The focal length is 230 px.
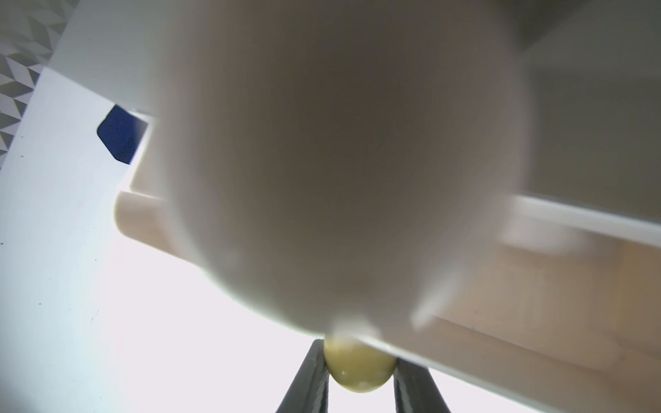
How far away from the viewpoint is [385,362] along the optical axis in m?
0.07

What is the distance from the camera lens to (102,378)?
0.23m

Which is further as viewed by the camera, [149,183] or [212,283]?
[212,283]

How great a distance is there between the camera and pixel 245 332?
0.685 feet

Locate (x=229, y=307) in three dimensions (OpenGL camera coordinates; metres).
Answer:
(-0.110, -0.080, -0.216)

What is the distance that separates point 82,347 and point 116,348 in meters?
0.05

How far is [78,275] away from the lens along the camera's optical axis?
0.858 feet

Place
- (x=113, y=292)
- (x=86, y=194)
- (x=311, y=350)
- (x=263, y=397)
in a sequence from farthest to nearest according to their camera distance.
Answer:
(x=86, y=194)
(x=113, y=292)
(x=263, y=397)
(x=311, y=350)

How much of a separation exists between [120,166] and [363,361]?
0.35 meters

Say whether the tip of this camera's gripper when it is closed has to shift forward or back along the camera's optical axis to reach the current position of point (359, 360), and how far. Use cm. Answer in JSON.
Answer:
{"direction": "back", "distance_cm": 2.0}

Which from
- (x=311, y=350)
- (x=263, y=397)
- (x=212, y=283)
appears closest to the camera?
(x=311, y=350)

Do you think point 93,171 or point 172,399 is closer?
point 172,399

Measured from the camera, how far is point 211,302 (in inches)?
8.69

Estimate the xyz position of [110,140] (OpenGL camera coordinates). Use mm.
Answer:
(-263, 78, -256)

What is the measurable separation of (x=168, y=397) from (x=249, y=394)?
86 millimetres

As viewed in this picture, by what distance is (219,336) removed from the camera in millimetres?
214

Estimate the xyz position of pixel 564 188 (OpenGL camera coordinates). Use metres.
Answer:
(0.057, 0.007, -0.061)

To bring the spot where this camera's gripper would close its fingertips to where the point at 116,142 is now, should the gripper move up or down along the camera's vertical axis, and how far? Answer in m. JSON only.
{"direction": "up", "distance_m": 0.126}

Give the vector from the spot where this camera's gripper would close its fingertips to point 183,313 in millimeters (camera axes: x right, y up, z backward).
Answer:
(-161, -38, -130)

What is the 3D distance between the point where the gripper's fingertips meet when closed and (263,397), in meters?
0.16

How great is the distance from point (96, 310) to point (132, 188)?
0.891ft

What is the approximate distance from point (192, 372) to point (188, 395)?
18 millimetres

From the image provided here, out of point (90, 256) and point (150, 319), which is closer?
point (150, 319)

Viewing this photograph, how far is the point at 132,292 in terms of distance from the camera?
0.24m

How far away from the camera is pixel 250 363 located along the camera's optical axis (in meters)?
0.20

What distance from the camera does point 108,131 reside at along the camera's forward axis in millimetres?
258

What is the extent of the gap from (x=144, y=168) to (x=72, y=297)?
306mm
